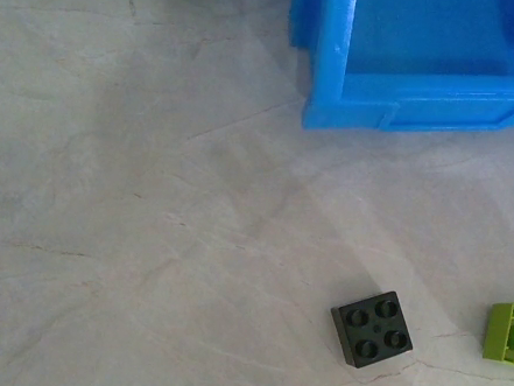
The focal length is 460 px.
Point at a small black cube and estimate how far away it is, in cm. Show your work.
Pixel: (371, 325)
Endpoints: (340, 339), (403, 321)
Apparent size = √((403 − 340)² + (339 − 321)²) = 66 px
Actual size ≈ 3.3 cm
Depth = focal length × actual size ÷ apparent size = 460 × 3.3 ÷ 66 = 23.0 cm
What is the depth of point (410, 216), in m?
0.26
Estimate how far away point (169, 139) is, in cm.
24.5
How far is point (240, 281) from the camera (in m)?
0.24
